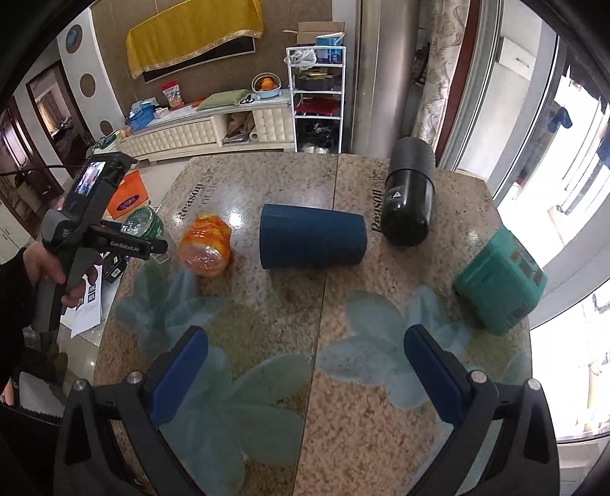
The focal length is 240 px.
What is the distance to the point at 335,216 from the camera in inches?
10.01

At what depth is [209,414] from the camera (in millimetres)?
202

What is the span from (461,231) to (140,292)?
503 millimetres

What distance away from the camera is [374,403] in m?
0.20

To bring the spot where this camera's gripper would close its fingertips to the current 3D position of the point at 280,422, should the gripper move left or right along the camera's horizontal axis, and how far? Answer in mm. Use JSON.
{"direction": "left", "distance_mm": 29}

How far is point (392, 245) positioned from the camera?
303mm

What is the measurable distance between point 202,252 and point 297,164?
244mm

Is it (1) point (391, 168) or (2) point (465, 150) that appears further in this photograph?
(2) point (465, 150)

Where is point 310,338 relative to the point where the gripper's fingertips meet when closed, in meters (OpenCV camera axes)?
(0.003, 0.049, 0.117)

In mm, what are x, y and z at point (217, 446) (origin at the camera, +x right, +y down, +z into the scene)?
(-98, 205, 182)

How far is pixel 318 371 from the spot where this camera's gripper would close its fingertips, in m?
0.13

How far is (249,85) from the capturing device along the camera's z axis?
139.7 cm

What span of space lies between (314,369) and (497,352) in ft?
0.80

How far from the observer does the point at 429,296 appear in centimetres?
26.3

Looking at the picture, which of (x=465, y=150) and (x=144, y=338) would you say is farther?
(x=465, y=150)

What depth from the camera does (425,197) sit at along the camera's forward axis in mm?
262

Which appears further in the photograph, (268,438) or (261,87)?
(261,87)

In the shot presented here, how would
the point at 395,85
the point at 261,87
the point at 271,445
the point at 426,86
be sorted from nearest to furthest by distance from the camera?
1. the point at 271,445
2. the point at 426,86
3. the point at 395,85
4. the point at 261,87

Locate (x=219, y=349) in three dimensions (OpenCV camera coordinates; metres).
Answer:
(-0.102, 0.103, 0.242)

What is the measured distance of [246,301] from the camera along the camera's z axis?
272mm

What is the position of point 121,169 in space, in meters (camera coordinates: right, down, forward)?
(-0.194, -0.094, 0.173)

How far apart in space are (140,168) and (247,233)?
2357 mm

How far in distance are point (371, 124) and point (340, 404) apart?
4.885 feet

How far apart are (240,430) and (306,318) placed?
0.495ft

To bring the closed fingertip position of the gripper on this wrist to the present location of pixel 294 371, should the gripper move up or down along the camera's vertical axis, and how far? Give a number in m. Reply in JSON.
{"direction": "down", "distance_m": 0.081}

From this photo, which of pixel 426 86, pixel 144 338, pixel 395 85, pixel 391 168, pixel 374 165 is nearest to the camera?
pixel 144 338

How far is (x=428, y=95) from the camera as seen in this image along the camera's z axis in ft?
3.04
